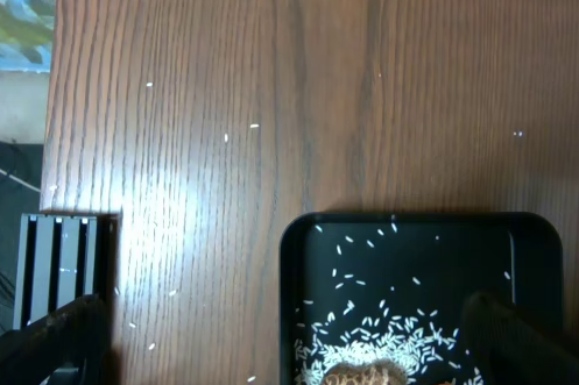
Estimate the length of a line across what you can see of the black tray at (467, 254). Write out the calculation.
Physical span ≈ 18.9 cm
Edges: (281, 300), (562, 300)
Span in pixels = 562 − 281 = 281 px
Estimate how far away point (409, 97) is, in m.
0.295
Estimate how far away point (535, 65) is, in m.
0.293
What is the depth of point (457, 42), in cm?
29.6
